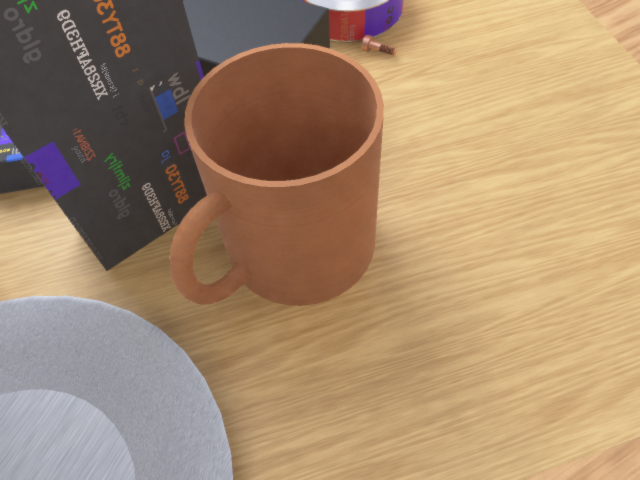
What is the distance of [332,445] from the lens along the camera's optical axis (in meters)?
0.27

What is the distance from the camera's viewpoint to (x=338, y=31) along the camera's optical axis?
1.377ft

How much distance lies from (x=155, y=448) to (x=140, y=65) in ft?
0.58

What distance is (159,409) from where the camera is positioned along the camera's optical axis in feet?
0.90

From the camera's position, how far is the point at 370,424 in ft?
0.91

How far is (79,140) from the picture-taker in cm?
26.1

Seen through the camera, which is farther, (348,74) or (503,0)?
(503,0)

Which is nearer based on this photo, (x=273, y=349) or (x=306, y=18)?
(x=273, y=349)

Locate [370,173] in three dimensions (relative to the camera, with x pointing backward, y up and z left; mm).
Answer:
(-252, 29, -22)

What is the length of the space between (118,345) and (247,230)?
0.10 m

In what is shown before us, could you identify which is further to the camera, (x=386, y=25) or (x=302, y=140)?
(x=386, y=25)

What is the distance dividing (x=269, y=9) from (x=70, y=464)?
27.8cm

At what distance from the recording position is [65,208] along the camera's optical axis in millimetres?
281

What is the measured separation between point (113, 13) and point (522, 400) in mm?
255

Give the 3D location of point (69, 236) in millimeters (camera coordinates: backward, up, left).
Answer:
(-347, 2, 152)

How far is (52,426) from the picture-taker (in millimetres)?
281

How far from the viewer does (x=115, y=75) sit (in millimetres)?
251
